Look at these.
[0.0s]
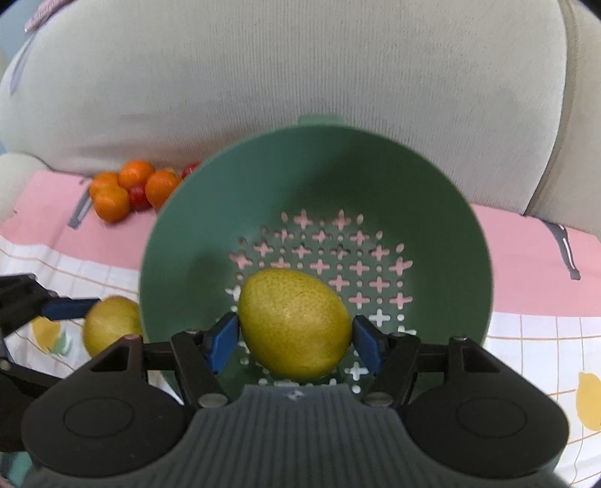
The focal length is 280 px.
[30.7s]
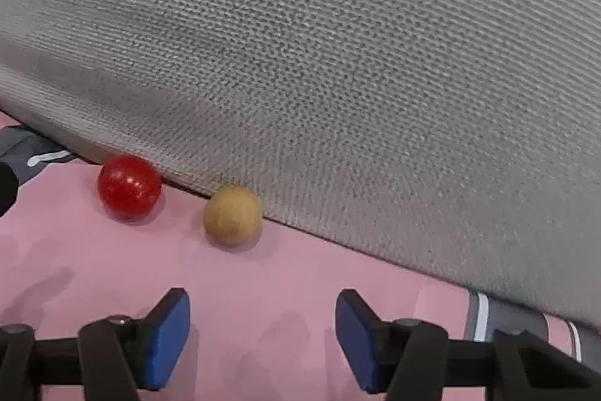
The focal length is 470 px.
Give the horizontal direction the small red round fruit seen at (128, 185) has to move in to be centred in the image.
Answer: Right
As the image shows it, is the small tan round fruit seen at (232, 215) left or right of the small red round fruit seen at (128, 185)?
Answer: Right
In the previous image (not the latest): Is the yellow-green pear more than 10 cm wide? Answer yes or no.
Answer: No
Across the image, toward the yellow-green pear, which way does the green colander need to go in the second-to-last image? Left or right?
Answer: Left
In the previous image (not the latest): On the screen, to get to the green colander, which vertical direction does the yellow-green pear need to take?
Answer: Up
